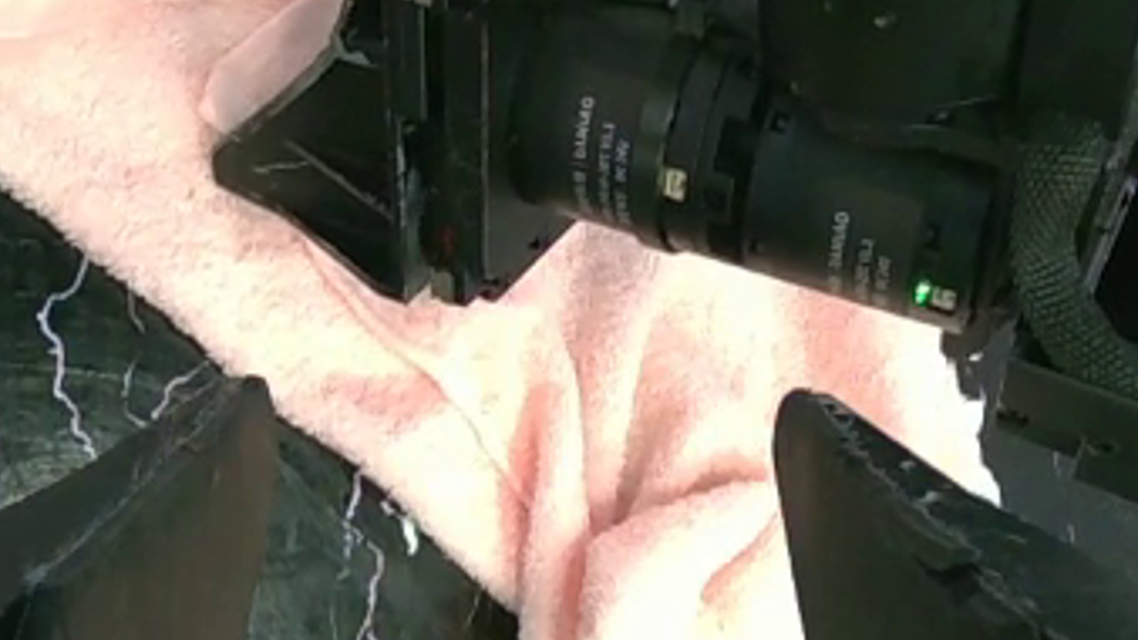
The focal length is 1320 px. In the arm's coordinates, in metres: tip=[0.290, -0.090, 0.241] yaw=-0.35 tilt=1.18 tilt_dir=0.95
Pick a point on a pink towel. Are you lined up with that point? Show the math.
Pink towel: pixel (82, 5)
Spot straight below the gripper: (42, 492)
Error right in the picture ≈ -0.005 m (measured parallel to the ground, though from here the point appears right of the landing spot)
Error up in the picture ≈ 0.129 m
Picture right, in the arm's axes = (cos(yaw), sin(yaw)) = (cos(-0.35), sin(-0.35)) = (0.939, -0.343)
Picture up, in the arm's axes = (-sin(yaw), cos(yaw)) = (0.343, 0.939)
Move = error right × picture right + error up × picture up = -0.005 × (0.939, -0.343) + 0.129 × (0.343, 0.939) = (0.040, 0.123) m
Goal = tip + move = (0.290, -0.090) + (0.040, 0.123) = (0.330, 0.033) m
Distance to move = √(0.040² + 0.123²) = 0.129 m
Lined up (within 0.02 m)? 0.129 ≥ 0.02, so no
